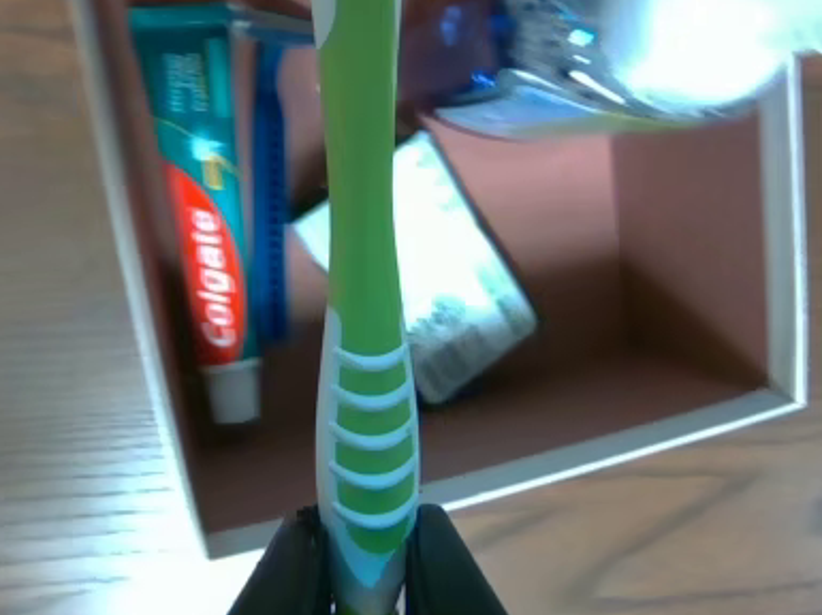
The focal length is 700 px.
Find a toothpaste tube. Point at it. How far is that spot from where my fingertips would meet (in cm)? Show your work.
Where the fingertips would meet: at (345, 544), depth: about 9.5 cm
Toothpaste tube: at (182, 41), depth: about 23.5 cm
Forward = object depth - fingertip depth = 23.5 - 9.5 = 14.0 cm
Right of the fingertips: about -5.7 cm
Down from the fingertips: about -12.1 cm
Total distance = sqrt(forward^2 + right^2 + down^2) = sqrt(14.0^2 + (-5.7)^2 + (-12.1)^2) = 19.4 cm
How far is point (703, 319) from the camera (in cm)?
24.8
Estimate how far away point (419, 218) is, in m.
0.243
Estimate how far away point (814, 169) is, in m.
0.314
